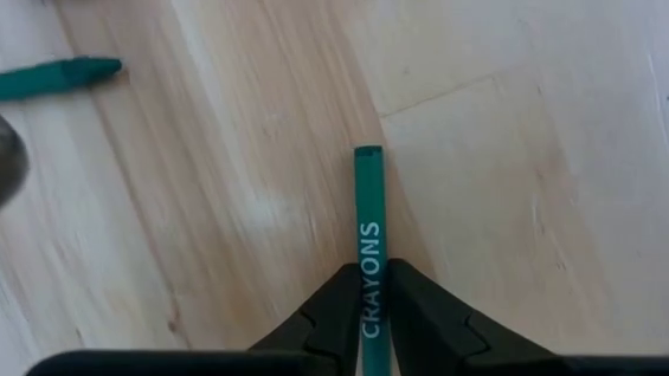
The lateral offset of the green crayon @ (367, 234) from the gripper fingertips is 0.4 cm to the left.
